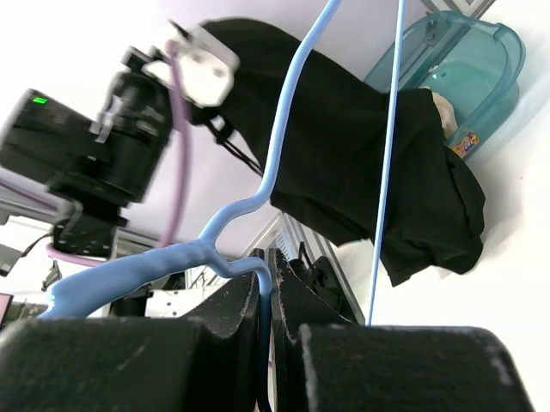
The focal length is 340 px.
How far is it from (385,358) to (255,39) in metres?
0.475

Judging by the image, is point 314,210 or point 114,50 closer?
point 314,210

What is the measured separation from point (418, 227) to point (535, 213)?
14.2cm

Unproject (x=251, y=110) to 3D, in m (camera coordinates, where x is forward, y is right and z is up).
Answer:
(0.425, -0.030, 0.125)

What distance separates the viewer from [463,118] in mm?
516

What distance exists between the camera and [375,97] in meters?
0.481

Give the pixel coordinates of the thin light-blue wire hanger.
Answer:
(129, 276)

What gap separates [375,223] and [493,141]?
21.3 centimetres

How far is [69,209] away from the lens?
32.2 cm

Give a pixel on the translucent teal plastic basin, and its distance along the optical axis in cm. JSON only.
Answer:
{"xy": [481, 60], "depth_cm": 51.2}

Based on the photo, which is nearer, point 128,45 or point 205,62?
point 205,62

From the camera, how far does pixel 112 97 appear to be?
1.074 feet

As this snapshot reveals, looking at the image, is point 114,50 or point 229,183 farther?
point 229,183

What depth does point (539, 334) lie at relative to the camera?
0.360 metres

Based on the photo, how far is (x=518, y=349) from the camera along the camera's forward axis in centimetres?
37.0

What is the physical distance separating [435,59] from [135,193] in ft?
1.830

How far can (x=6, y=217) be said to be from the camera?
0.660 m

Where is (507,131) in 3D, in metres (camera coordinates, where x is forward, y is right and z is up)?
(0.458, 0.320, 0.106)

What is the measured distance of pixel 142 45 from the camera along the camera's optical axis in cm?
53.2
